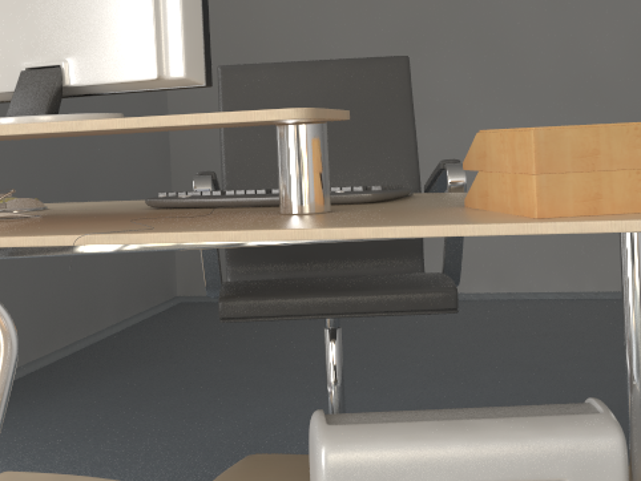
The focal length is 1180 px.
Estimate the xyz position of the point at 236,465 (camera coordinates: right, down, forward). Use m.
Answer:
(-0.15, 0.40, 2.10)

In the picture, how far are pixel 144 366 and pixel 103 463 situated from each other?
4.55 ft

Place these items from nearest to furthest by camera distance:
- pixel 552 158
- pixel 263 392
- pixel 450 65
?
pixel 552 158 < pixel 263 392 < pixel 450 65

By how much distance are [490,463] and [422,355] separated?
9.56 ft

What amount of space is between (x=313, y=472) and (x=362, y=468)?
104mm

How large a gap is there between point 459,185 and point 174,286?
13.1ft

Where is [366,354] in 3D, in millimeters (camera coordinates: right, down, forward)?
(173, 439, 4675)

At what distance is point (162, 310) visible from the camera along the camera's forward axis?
606 centimetres

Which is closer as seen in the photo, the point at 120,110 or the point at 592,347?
the point at 592,347

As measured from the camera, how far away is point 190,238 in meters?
1.57

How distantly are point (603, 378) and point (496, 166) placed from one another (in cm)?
259

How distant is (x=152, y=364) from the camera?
15.1 feet

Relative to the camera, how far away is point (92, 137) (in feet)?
17.2

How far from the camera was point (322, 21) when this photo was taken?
6.11 meters

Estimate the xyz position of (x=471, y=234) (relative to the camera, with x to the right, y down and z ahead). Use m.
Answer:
(0.19, -0.01, 1.50)

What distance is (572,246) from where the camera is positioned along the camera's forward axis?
5988 mm

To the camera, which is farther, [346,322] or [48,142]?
[346,322]

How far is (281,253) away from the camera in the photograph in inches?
114

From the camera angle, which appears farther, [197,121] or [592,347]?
[592,347]

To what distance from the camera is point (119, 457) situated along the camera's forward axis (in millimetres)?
3242

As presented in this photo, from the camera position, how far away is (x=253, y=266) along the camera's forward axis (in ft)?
9.56

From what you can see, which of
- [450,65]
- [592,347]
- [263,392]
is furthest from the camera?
[450,65]

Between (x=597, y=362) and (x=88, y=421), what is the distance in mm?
1852
